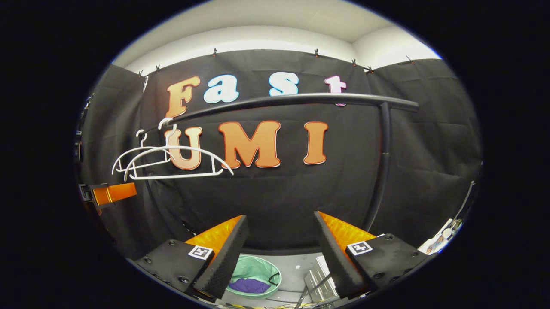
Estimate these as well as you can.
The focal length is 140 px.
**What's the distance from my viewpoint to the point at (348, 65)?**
I'd estimate 0.843 metres.

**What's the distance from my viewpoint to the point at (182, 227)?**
I'd estimate 0.871 metres.

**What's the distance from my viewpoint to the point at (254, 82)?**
I'd estimate 0.772 metres.

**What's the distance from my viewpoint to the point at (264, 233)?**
I'd estimate 1.030 metres.

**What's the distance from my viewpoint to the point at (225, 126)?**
I'd estimate 0.770 metres.

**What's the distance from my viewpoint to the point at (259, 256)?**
I'd estimate 1.156 metres.

